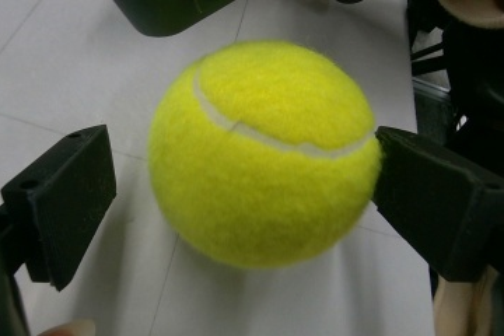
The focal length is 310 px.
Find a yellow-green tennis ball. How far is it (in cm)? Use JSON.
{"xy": [265, 147], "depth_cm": 6.4}
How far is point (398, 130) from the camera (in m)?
0.10
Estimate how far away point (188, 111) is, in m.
0.07
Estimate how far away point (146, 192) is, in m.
0.12
